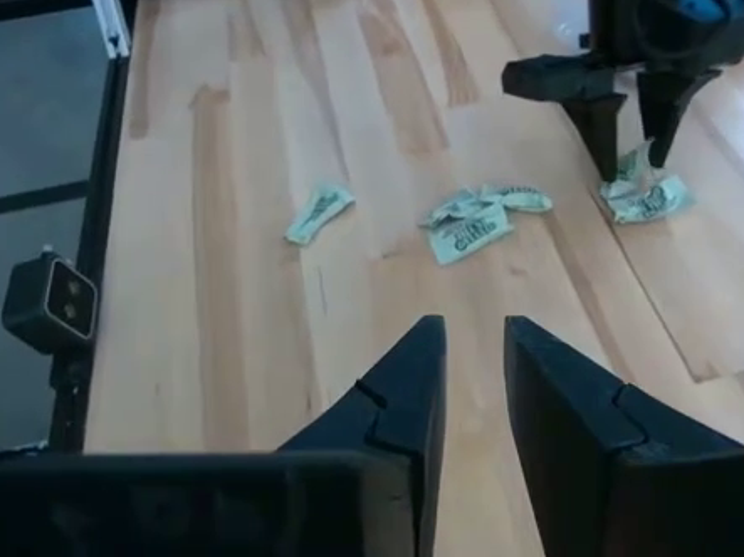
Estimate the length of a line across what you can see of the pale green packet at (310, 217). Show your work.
Physical size ~ 5.7 cm
Endpoints: (287, 239), (342, 188)
Size in the image = sqrt((342 - 287)**2 + (239 - 188)**2) = 75 px
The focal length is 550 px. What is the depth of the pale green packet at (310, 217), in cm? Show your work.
Distance from the camera = focal length * physical size / size in the image = 550 * 5.7 / 75 = 41.8 cm
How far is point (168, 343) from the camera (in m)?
0.358
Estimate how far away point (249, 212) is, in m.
0.421
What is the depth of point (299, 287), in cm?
37.9
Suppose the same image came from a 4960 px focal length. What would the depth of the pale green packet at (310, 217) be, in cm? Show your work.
Distance from the camera = focal length * physical size / size in the image = 4960 * 5.7 / 75 = 377.0 cm
